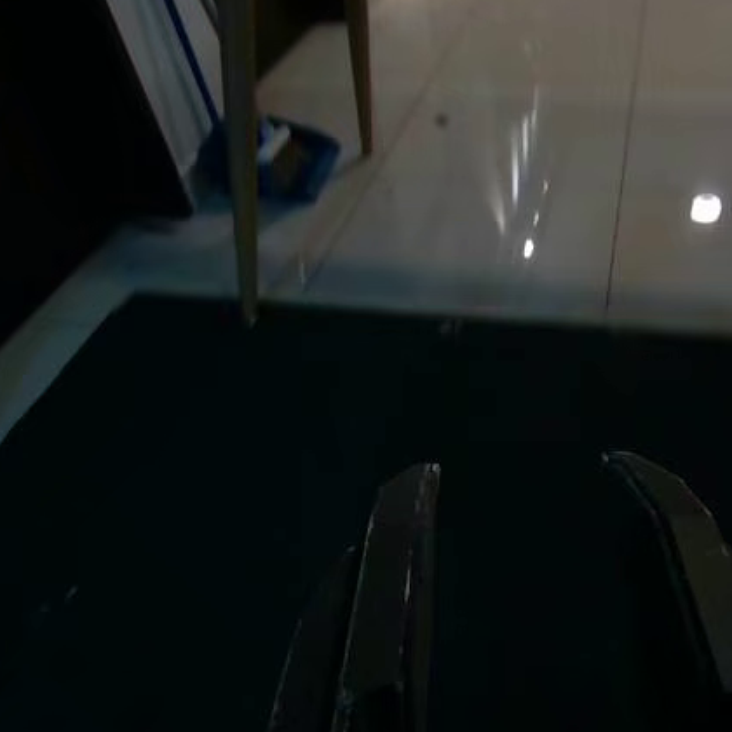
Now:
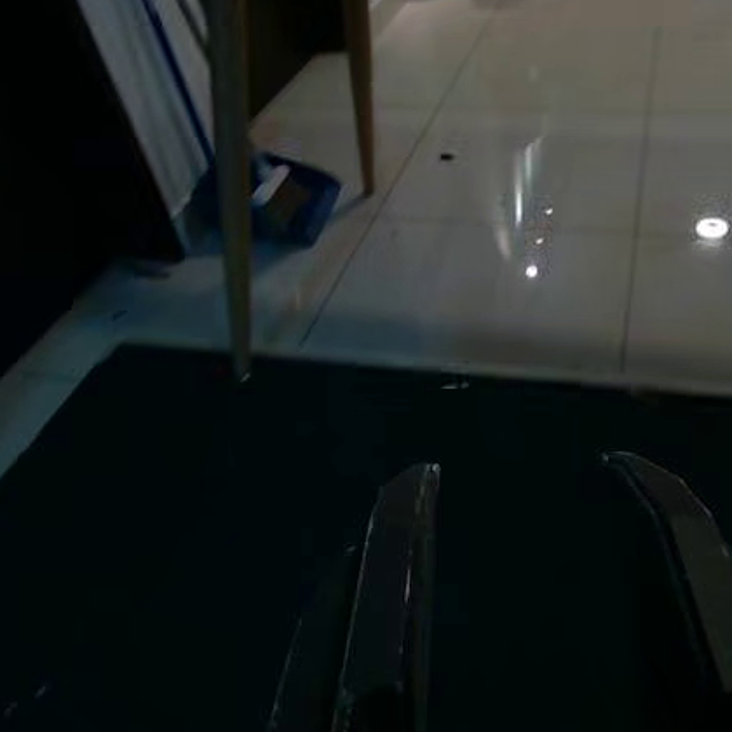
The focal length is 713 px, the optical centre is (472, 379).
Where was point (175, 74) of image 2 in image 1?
[181, 36]
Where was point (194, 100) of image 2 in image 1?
[201, 66]
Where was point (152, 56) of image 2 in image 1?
[160, 19]
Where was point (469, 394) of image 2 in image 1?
[464, 335]
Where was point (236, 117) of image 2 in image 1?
[245, 68]
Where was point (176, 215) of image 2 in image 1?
[184, 173]
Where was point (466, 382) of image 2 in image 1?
[459, 324]
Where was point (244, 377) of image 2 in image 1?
[252, 321]
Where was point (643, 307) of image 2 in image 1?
[628, 256]
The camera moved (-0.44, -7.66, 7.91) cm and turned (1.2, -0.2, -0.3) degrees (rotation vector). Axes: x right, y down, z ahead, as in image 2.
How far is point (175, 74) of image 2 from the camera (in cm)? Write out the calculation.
Match in image 1: (181, 36)
Lens distortion: small
Without the rotation = (181, 36) rotated by (-1.2, 0.2, 0.3) degrees = (188, 53)
Shift in y = 53 − 74 = -21 px
Pixels from centre = 53 − 379 = -326 px
Depth = (focal length × move down − pixels from centre × move ahead) / shift = (713 × (-7.66) − (-326) × 7.91) / (-21) = (-5461.58 − (-2578.66)) / (-21) = -2882.92 / (-21) = 137.3 cm
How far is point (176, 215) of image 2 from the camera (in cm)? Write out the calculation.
Match in image 1: (184, 173)
Lens distortion: small
Without the rotation = (184, 173) rotated by (-1.2, 0.2, 0.3) degrees = (190, 188)
Shift in y = 188 − 215 = -27 px
Pixels from centre = 188 − 379 = -191 px
Depth = (focal length × move down − pixels from centre × move ahead) / shift = (713 × (-7.66) − (-191) × 7.91) / (-27) = (-5461.58 − (-1510.81)) / (-27) = -3950.77 / (-27) = 146.3 cm
